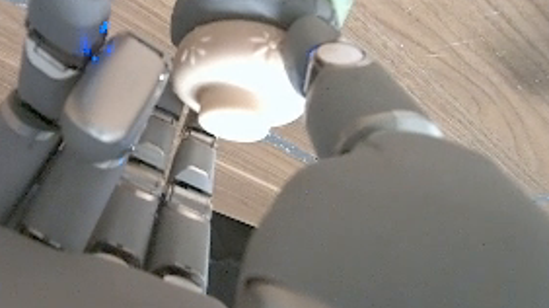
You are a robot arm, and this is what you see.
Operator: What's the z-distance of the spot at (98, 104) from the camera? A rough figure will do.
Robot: Approx. 8 cm.
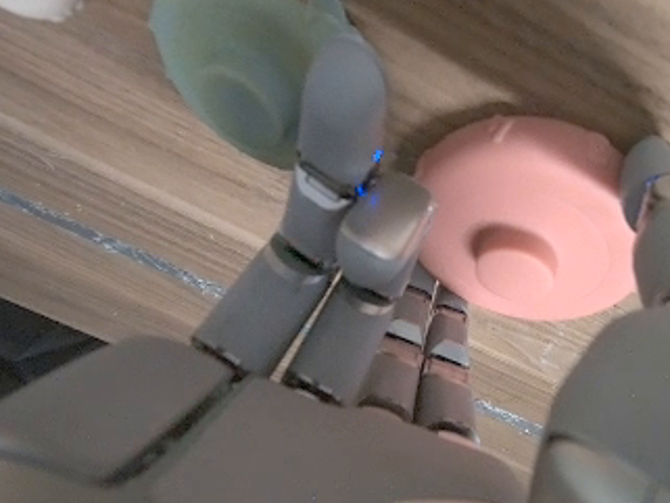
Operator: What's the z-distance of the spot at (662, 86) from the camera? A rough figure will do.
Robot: Approx. 11 cm.
